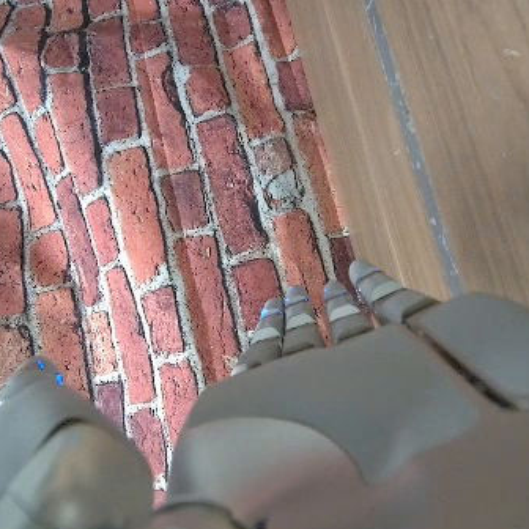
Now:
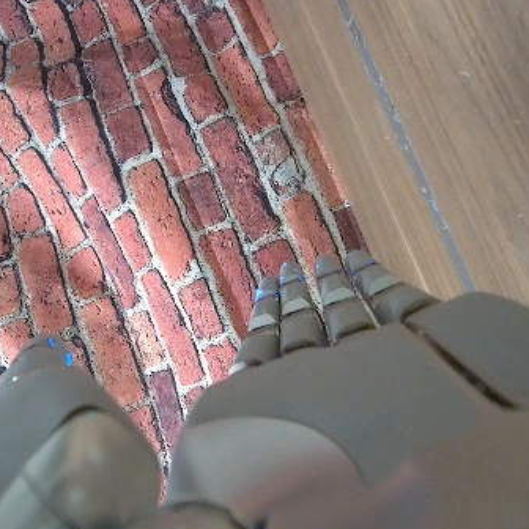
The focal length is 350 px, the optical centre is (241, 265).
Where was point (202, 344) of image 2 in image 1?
[158, 360]
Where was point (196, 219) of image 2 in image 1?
[174, 219]
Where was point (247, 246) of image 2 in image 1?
[227, 259]
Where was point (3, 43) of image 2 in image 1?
[12, 4]
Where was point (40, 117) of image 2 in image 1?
[28, 82]
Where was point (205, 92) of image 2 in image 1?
[209, 85]
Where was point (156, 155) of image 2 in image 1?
[144, 142]
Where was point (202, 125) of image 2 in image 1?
[199, 119]
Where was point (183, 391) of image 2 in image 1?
[130, 410]
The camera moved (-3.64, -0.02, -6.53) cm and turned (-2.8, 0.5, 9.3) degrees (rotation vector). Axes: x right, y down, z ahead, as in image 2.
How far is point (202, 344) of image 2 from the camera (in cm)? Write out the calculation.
Same point in image 1: (158, 360)
Lens distortion: small, but non-square pixels can throw off triangulation
Estimated depth ≈ 54.6 cm
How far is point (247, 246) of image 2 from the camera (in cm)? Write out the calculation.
Same point in image 1: (227, 259)
Lens distortion: small
Without the rotation = (227, 259) rotated by (2.8, -0.5, -9.3) degrees = (222, 245)
Shift in x = 222 − 247 = -25 px
Pixels from centre = 222 − 241 = -19 px
Depth = (focal length × move right − pixels from centre × move ahead) ÷ shift = (350 × (-3.64) − (-19) × (-6.53)) ÷ (-25) = (-1274 − 124.07) ÷ (-25) = -1398.07 ÷ (-25) = 55.9 cm
